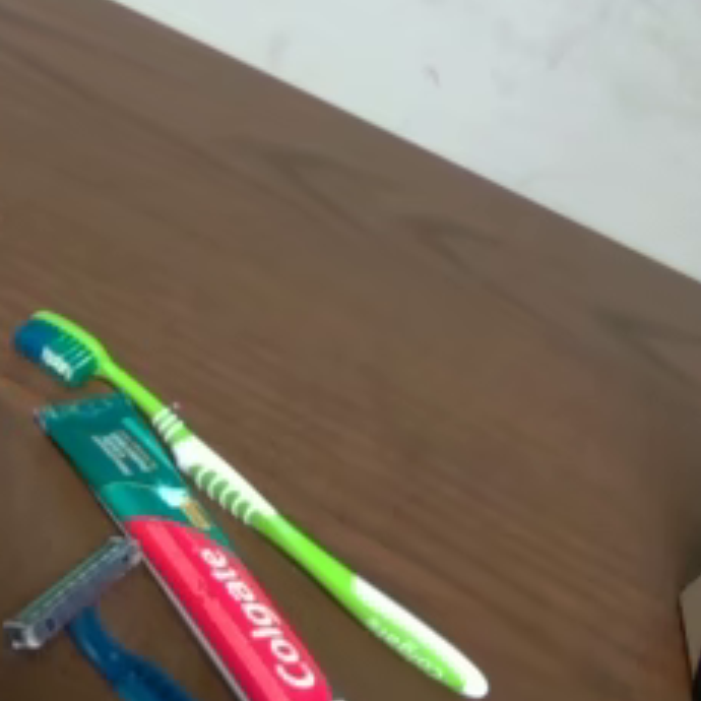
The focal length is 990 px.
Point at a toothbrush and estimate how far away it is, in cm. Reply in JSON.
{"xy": [53, 342], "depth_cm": 33.2}
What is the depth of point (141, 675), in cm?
25.4
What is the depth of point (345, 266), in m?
0.460
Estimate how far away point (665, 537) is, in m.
0.393
